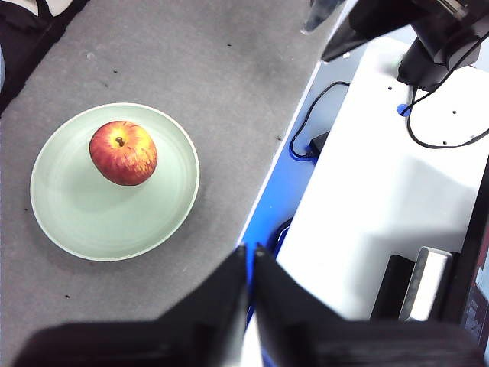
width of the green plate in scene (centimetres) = 19.8
